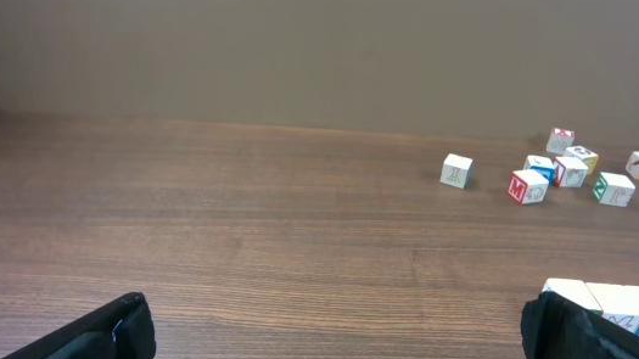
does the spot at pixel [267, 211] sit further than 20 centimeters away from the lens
yes

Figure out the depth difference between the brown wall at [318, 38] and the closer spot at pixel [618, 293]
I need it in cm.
27.3

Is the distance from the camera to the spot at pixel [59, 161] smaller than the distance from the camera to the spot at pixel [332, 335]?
no

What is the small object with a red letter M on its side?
It is a white letter block with red edging.

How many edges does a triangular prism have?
Nine

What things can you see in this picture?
Small blocks, a wooden surface, a plain wall and black gripper fingers

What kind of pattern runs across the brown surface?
Wood grain

